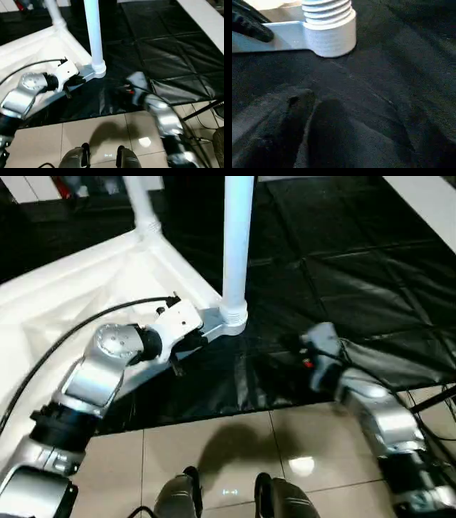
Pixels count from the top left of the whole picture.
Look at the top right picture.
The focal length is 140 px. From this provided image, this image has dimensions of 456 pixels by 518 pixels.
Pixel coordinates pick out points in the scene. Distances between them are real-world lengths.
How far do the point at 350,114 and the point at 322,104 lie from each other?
0.070 ft

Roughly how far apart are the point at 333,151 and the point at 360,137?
1.8 cm

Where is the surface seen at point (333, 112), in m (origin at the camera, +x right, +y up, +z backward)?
(-0.007, -0.019, -0.094)

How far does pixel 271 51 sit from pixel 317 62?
0.088 metres

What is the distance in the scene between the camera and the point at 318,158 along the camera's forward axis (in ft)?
0.259

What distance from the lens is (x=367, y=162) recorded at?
0.245 feet

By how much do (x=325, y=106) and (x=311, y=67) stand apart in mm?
46

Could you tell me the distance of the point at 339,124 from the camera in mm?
89

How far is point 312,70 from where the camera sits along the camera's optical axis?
125 mm

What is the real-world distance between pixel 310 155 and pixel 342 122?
2.6cm

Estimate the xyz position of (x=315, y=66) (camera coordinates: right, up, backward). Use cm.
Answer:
(-2.6, 1.7, -12.9)

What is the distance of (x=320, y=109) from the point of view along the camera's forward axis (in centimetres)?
9.7

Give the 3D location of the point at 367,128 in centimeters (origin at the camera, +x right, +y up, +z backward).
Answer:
(1.5, -2.7, -8.6)

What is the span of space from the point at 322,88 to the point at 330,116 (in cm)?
2.6

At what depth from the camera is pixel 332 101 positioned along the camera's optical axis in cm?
10.0

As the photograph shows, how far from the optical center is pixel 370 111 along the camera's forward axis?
9.3 cm

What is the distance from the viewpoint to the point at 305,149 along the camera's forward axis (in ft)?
0.269

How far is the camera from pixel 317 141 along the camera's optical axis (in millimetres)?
84
